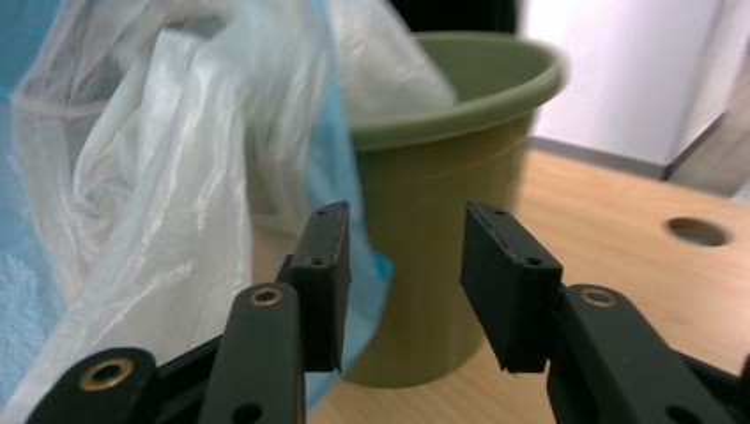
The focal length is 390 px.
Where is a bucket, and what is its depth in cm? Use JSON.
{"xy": [443, 177], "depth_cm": 17.0}
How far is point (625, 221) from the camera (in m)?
0.394
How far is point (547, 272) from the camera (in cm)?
7.4
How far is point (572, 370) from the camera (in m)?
0.068
